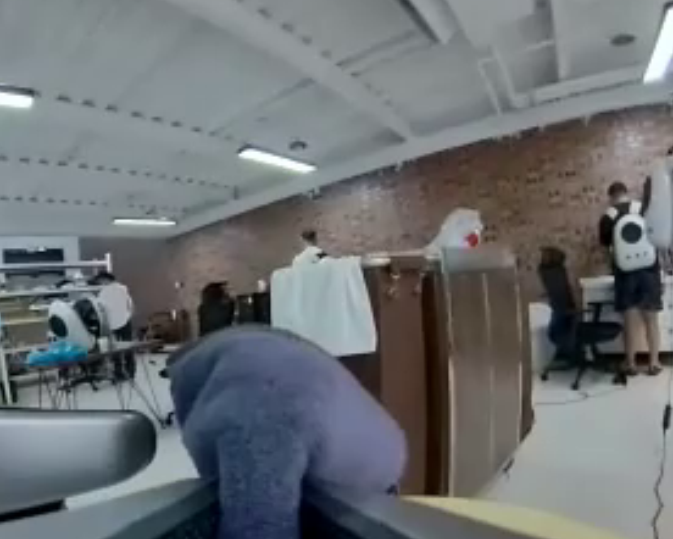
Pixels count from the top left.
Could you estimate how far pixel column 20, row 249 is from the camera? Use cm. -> Roughly 397.1 centimetres from the viewpoint.
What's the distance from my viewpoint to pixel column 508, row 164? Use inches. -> It's roughly 154.0 inches from the lens.
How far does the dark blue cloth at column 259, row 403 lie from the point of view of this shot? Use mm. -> 98 millimetres.
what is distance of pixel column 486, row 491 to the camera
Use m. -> The depth is 1.262 metres.
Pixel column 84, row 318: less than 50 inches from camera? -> no
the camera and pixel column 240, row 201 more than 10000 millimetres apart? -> no
